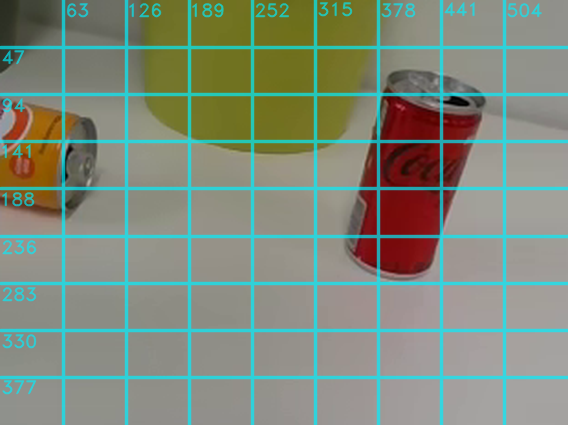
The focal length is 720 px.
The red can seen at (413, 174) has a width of 1.9 inches.
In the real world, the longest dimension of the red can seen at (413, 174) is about 4.4 inches.
